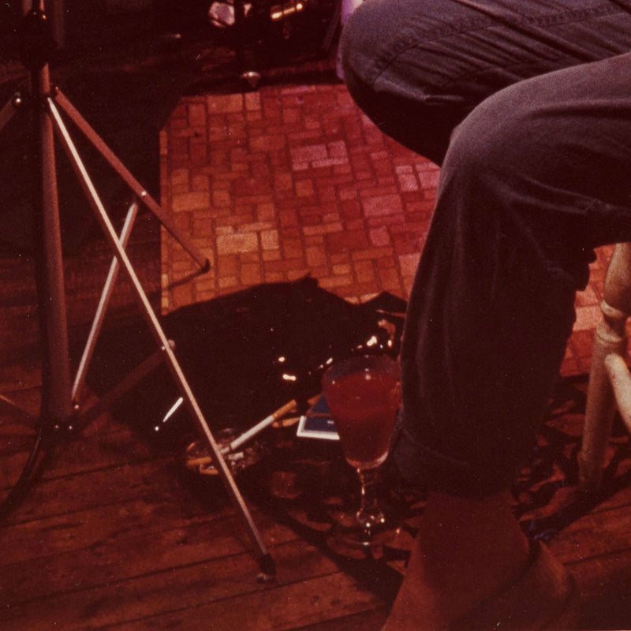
Is the point at [241, 423] set back farther from the camera than the tripod leg seen at [158, 334]? Write 1 for yes and 0 for no.
Answer: 1
I need the actual distance from the glass foot base seen at [361, 537] to the glass stem seen at [370, 499], not the on-screen one.
Answer: about 3.5 cm
Tell me how far into the scene the glass stem sits, measured from the camera.
Answer: about 101.0 cm
So how far away from us is the stemmed glass in this picture?
Answer: about 96.5 cm
How far into the scene is the point at [351, 405], counting from the camera?
Answer: about 95.7 cm
camera to the glass foot base distance pls
Answer: about 100.6 cm
Please identify which of the point at [49, 110] and the point at [528, 294] is nearest the camera.
Answer: the point at [528, 294]
